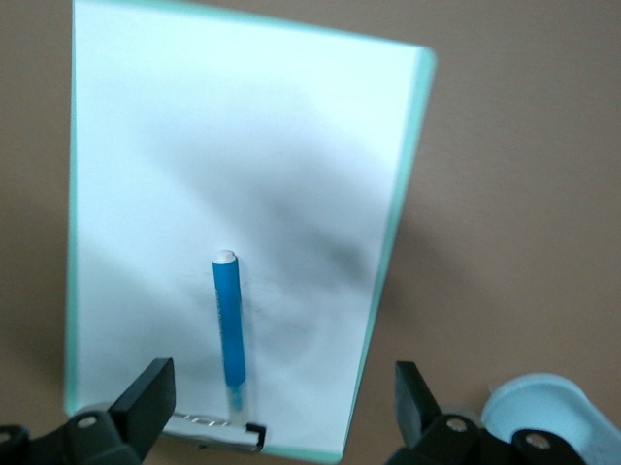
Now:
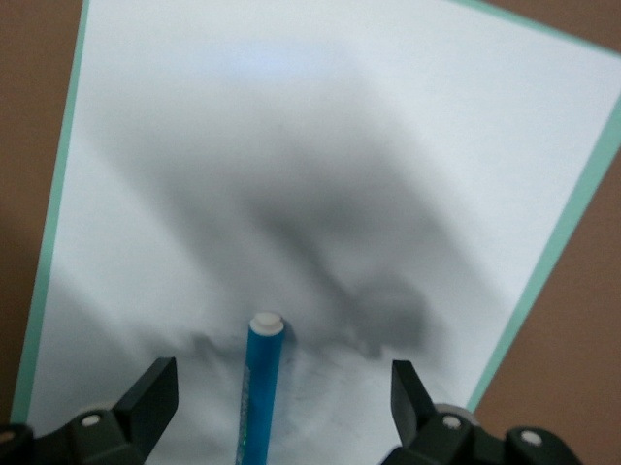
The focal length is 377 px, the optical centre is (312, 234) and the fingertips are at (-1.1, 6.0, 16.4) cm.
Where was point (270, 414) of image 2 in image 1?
[239, 327]
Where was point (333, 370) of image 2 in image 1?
[276, 285]
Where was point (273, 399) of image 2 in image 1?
[240, 315]
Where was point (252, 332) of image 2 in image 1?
[215, 264]
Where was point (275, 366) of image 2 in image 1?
[237, 288]
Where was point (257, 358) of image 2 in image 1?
[222, 282]
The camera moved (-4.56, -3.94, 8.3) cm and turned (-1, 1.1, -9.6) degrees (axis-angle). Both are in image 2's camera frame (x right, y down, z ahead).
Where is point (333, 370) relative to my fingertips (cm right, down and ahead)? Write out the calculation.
In image 1: (276, 285)
Lens distortion: small
Without the rotation = (276, 285) rotated by (1, -1.1, 9.6) degrees = (261, 271)
Disparity in y = 271 - 370 = -99 px
Pixels from centre = 271 - 234 = 37 px
Depth = (focal length * move down - pixels from centre * move ahead) / disparity = (377 * (-3.94) - 37 * 8.3) / (-99) = (-1485.38 - 307.1) / (-99) = -1792.48 / (-99) = 18.1 cm
Right of the camera = (x - centre x) * depth / focal length = (333 - 312) * 18.1 / 377 = 1.0 cm
Down from the camera = (y - centre y) * depth / focal length = (370 - 234) * 18.1 / 377 = 6.5 cm
From the fingertips = (right, down, depth) - fingertips = (1.0, 6.5, 18.1) - (-1.1, 6.0, 16.4) = (2.1, 0.5, 1.7) cm
Is that point where the fingertips would close? no
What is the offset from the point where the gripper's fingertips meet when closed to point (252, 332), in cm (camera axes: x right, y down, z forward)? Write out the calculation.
In image 1: (215, 264)
Lens distortion: small
Without the rotation = (215, 264) rotated by (1, -1.1, 9.6) degrees = (204, 240)
Disparity in y = 240 - 332 = -92 px
Pixels from centre = 240 - 234 = 6 px
Depth = (focal length * move down - pixels from centre * move ahead) / disparity = (377 * (-3.94) - 6 * 8.3) / (-92) = (-1485.38 - 49.8) / (-92) = -1535.18 / (-92) = 16.7 cm
Right of the camera = (x - centre x) * depth / focal length = (252 - 312) * 16.7 / 377 = -2.7 cm
Down from the camera = (y - centre y) * depth / focal length = (332 - 234) * 16.7 / 377 = 4.3 cm
From the fingertips = (right, down, depth) - fingertips = (-2.7, 4.3, 16.7) - (-1.1, 6.0, 16.4) = (-1.6, -1.7, 0.3) cm
Is that point where the fingertips would close? maybe
